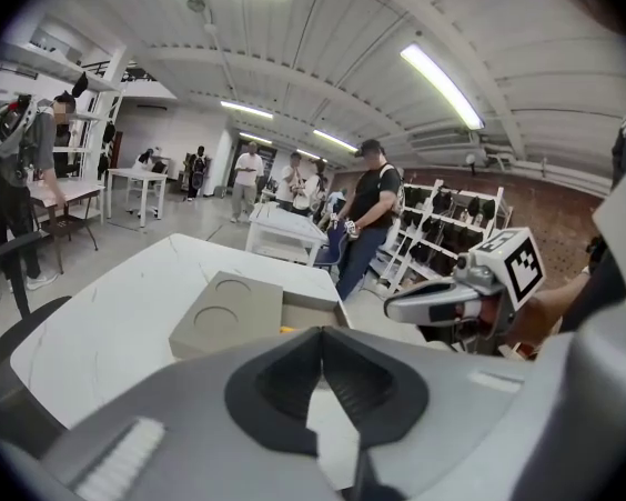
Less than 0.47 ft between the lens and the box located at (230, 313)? no
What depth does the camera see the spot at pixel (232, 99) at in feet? about 10.2 ft
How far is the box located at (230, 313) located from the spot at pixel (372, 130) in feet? about 14.0 ft
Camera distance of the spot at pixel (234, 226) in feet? about 10.6 ft
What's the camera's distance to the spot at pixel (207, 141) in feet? about 13.6 ft
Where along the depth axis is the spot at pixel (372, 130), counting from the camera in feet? about 10.3 ft
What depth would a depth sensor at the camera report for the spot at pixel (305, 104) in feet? about 9.5 ft
